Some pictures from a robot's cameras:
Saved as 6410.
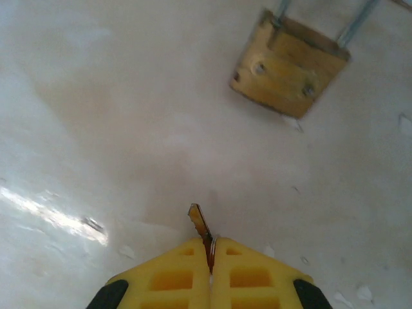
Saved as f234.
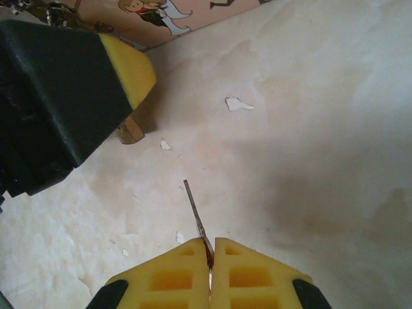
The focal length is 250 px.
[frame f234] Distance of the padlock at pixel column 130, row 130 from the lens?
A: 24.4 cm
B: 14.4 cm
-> B
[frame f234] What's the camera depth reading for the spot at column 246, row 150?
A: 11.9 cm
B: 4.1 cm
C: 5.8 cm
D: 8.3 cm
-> A
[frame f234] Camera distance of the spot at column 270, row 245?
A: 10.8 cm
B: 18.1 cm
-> A
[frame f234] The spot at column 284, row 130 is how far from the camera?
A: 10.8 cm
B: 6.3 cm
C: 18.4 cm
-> A
